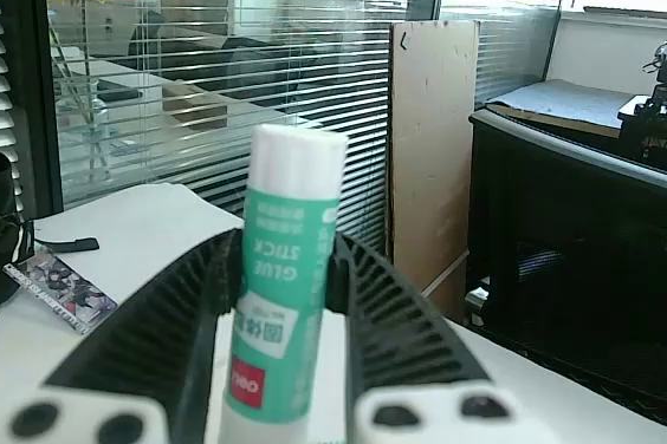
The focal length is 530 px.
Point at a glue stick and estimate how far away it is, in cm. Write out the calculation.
Location: (283, 280)
Opposite edges: (242, 283), (324, 292)
Apparent span = √((324 − 242)² + (292 − 283)²) = 82 px
Actual span ≈ 2.0 cm
Depth = focal length × actual span / apparent span = 530 × 2.0 / 82 = 12.9 cm
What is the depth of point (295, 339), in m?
0.126
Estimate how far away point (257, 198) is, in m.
0.125
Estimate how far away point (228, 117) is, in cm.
91.5
